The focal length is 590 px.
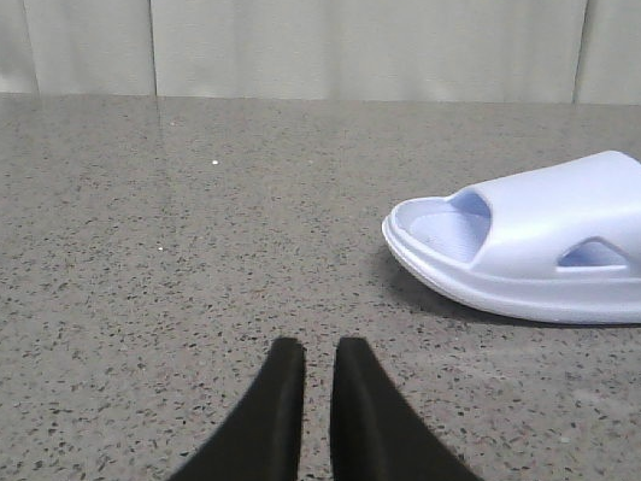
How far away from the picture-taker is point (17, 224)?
1.156 ft

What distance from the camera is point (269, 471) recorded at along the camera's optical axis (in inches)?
2.81

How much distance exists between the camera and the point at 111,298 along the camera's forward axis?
28.5 centimetres

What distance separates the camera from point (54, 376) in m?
0.24

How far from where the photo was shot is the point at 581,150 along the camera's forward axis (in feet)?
1.61

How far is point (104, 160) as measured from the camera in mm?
447

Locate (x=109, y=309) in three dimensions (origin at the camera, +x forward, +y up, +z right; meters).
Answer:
(0.277, -0.031, -0.098)

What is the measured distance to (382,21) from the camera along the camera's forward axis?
583 millimetres

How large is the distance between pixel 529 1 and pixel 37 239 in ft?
1.62

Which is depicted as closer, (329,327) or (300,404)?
(300,404)

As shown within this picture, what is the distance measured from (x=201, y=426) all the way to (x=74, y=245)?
0.532ft

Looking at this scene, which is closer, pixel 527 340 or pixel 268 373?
pixel 268 373

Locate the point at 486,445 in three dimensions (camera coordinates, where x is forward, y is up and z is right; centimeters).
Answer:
(21.1, -7.1, 5.7)

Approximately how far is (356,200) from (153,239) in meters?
0.13

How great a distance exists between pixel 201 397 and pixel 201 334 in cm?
3.8

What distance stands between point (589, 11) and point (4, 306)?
572 millimetres

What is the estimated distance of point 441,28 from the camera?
58.7 centimetres

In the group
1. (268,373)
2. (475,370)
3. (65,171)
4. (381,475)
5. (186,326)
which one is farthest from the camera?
(65,171)

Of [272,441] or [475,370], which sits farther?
[475,370]

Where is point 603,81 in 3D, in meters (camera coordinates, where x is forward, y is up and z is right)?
(0.614, 0.165, 0.293)

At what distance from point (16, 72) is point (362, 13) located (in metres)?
0.35

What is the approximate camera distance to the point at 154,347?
0.25 metres

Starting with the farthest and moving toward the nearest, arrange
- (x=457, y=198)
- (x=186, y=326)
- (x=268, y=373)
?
(x=457, y=198) → (x=186, y=326) → (x=268, y=373)
